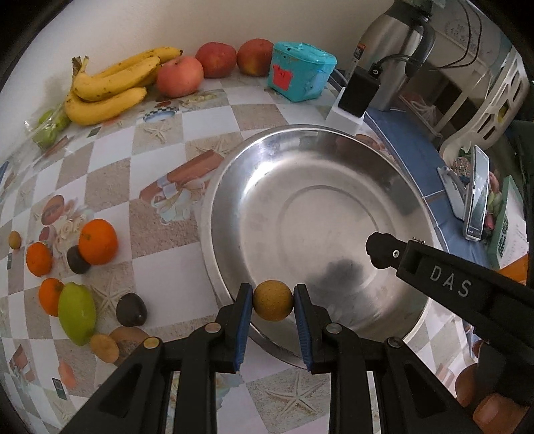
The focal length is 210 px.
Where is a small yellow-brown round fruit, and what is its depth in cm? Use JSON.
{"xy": [273, 300], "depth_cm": 11.1}
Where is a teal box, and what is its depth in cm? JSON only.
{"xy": [300, 71], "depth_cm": 21.4}
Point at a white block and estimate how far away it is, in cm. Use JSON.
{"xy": [344, 120], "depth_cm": 23.7}
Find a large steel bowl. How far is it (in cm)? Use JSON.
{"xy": [334, 174], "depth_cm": 21.7}
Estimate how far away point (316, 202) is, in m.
0.20
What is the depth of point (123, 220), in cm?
16.0
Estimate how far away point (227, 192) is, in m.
0.16
